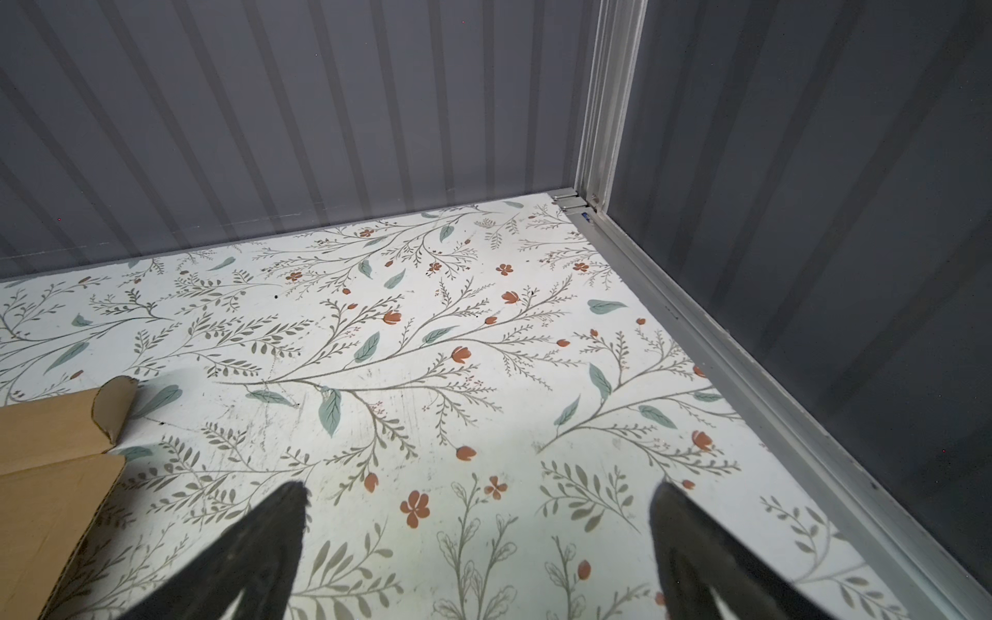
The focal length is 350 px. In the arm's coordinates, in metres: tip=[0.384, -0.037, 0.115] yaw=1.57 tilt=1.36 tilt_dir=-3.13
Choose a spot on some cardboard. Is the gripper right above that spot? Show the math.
Cardboard: pixel (84, 427)
Going straight down, the gripper lands at: (481, 608)
Error right in the image ~ -0.246 m
Error up in the image ~ 0.083 m
Image right, in the arm's axes = (cos(yaw), sin(yaw)) = (cos(1.57), sin(1.57)) = (0.001, 1.000)
Image up, in the arm's axes = (-sin(yaw), cos(yaw)) = (-1.000, 0.001)
Move = error right * image right + error up * image up = -0.246 * (0.001, 1.000) + 0.083 * (-1.000, 0.001) = (-0.083, -0.246) m
New position = tip + move = (0.384, -0.037) + (-0.083, -0.246) = (0.301, -0.283) m
Length of the move = sqrt((-0.083)**2 + (-0.246)**2) = 0.260 m
Lined up (within 0.02 m)? 0.260 >= 0.02, so no
